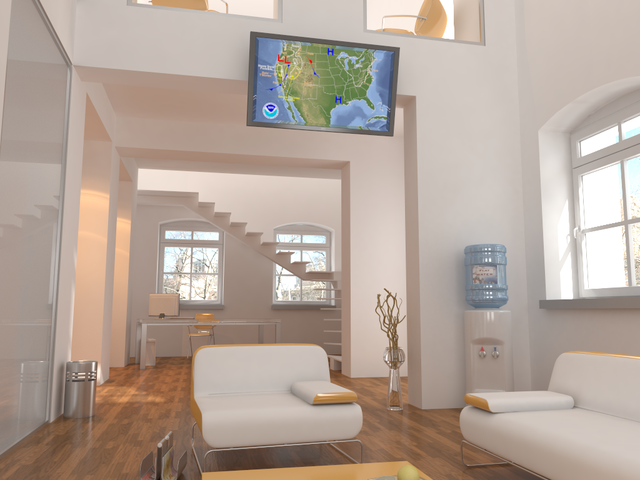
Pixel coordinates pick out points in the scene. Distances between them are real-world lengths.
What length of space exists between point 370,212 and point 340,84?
9.62 ft

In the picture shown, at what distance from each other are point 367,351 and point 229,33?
175 inches

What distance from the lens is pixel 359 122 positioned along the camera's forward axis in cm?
519

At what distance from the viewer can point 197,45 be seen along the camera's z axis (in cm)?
504

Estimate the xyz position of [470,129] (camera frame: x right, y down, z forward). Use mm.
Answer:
(1500, -1101, 5531)

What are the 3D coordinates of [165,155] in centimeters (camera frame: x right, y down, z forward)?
(-212, -115, 760)

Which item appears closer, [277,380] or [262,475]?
[262,475]

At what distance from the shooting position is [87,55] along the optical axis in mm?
4825

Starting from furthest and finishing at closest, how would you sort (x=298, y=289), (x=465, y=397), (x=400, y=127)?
1. (x=298, y=289)
2. (x=400, y=127)
3. (x=465, y=397)

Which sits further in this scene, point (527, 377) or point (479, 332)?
point (527, 377)

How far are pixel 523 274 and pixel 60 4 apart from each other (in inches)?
186

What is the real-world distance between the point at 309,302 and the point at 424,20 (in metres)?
7.24

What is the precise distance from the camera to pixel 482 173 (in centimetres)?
550

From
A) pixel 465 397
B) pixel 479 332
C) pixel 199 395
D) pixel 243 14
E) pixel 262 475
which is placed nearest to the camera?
pixel 262 475

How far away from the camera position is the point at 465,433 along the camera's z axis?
3128mm

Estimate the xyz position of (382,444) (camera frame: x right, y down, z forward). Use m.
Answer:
(0.42, 1.38, 3.74)

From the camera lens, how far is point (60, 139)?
454 cm

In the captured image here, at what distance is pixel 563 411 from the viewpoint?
296cm

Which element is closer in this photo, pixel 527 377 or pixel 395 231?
pixel 527 377

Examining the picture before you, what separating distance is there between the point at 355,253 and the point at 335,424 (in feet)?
15.2

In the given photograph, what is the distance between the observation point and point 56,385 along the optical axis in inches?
180

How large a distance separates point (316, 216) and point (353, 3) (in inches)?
258

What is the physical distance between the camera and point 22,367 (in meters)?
3.73
